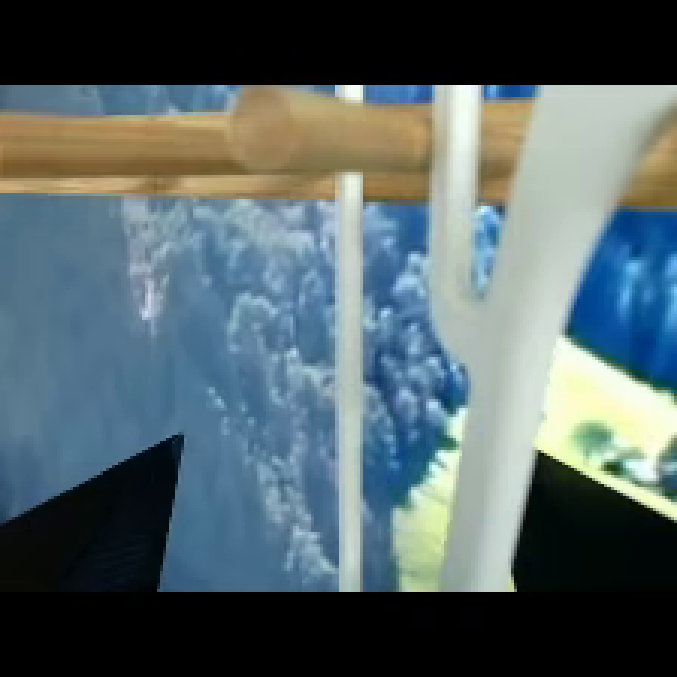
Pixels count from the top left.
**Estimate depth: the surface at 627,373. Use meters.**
Estimated at 0.154 meters.

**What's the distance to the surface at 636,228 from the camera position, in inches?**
5.8 inches or so.

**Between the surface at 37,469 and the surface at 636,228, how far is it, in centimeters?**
About 20.8 centimeters.

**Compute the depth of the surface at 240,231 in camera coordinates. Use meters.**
0.198 meters or so.

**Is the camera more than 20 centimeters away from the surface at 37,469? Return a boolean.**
true

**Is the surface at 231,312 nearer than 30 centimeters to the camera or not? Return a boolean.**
true

